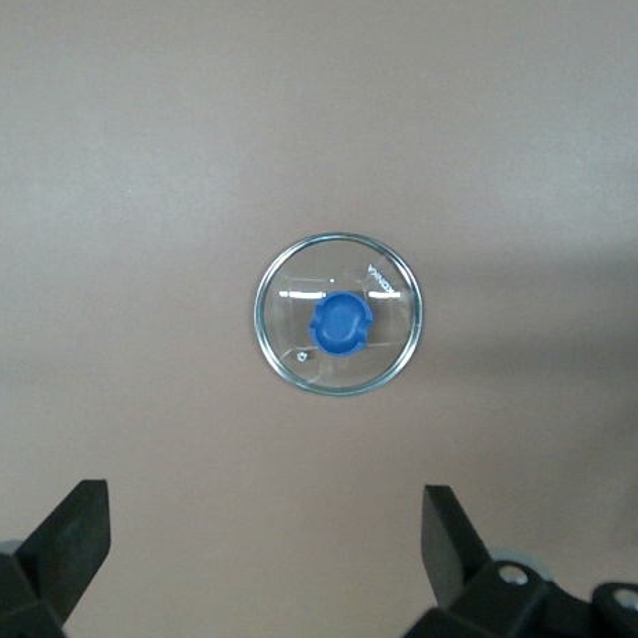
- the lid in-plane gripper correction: 45 millimetres right, 32 millimetres up.
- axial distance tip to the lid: 344 millimetres.
